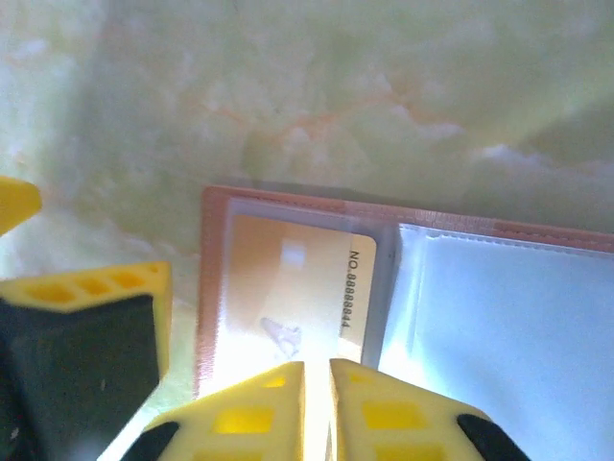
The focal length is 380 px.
**Question:** how far forward must the claw go to be level with the gold card located at 288,279
Answer in inches.
**Answer:** 1.6 inches

**Question:** How far does the gold card located at 288,279 sit to either side of the jaws? Answer in inches.
**Answer:** 0.4 inches to the left

